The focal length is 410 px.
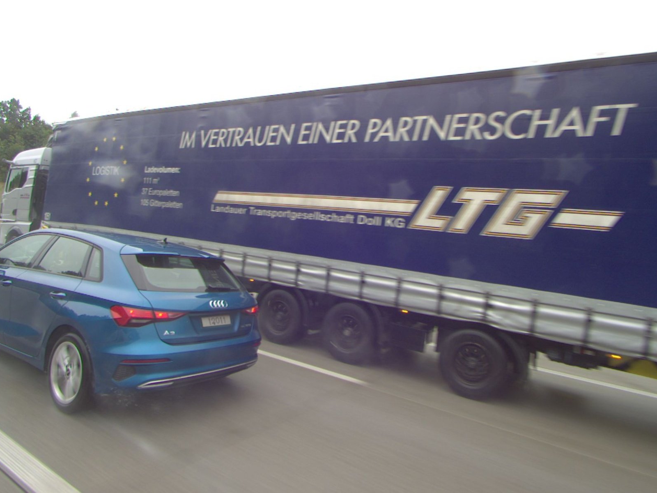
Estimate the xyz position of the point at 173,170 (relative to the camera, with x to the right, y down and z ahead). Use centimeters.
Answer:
(-314, -147, 824)

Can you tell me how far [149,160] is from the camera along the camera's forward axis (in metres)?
8.70

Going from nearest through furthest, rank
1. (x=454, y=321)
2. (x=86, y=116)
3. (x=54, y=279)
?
(x=54, y=279) < (x=454, y=321) < (x=86, y=116)

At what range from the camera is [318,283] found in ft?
11.9

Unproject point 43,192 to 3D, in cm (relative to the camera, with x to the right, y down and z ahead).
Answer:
(-772, -140, 1107)

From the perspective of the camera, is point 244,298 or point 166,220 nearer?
point 244,298

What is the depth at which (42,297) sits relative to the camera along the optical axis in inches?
133

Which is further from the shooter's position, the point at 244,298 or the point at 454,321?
the point at 454,321

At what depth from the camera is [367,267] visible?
5.78 metres

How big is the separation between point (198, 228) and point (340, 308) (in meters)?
5.01

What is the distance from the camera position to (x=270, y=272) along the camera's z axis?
2.84 metres

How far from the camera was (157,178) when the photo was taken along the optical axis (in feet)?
28.1

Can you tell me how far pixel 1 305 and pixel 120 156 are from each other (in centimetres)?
619

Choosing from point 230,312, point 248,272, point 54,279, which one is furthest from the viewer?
point 54,279

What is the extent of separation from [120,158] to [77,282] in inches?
271

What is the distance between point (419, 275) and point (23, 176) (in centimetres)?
1229

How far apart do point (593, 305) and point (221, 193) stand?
19.7 ft

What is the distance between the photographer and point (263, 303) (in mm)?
2954

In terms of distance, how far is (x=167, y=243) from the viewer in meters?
8.17

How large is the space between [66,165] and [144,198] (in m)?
4.32

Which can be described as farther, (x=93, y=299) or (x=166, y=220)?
(x=166, y=220)

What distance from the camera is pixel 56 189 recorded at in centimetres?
1106

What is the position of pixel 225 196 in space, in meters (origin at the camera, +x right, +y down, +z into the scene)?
(-1.87, -0.87, 7.41)
